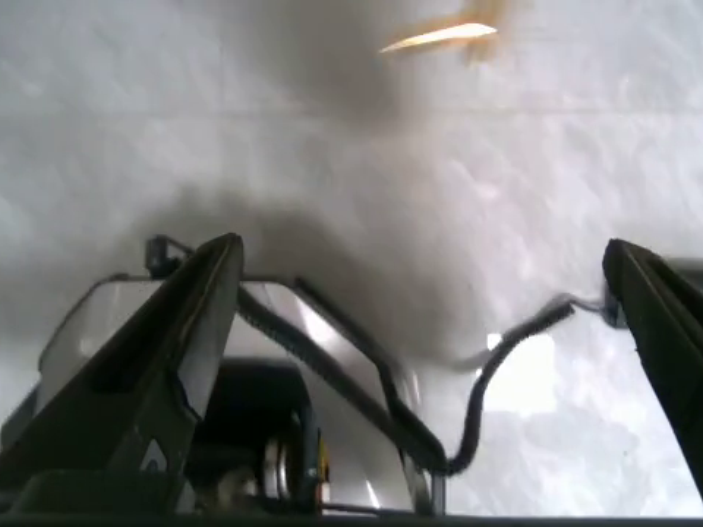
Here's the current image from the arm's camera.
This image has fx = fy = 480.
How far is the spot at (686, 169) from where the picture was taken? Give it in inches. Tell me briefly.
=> Depth: 27.0 inches.
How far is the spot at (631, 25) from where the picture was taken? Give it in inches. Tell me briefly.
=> About 26.6 inches.
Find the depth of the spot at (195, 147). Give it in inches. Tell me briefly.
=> 31.4 inches, roughly.
